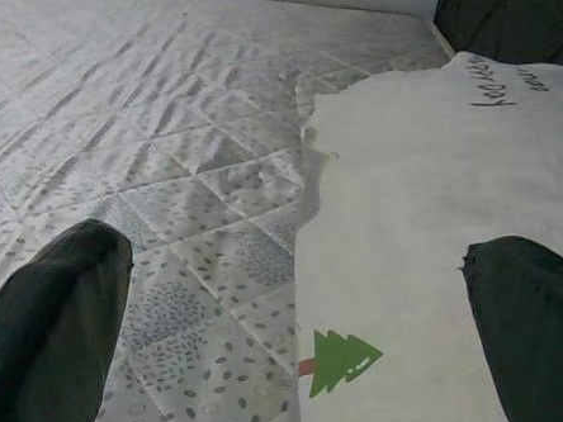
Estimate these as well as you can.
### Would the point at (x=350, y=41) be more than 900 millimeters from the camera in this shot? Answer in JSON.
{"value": true}

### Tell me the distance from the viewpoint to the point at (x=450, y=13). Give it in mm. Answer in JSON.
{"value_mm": 1187}

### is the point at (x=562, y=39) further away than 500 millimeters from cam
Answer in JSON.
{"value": true}

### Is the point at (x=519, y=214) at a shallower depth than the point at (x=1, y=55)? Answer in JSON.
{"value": true}

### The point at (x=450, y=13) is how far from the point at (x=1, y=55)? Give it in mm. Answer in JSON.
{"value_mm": 929}

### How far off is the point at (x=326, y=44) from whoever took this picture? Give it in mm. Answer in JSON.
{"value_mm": 1081}

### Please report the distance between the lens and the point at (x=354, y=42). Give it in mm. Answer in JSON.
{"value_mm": 1115}

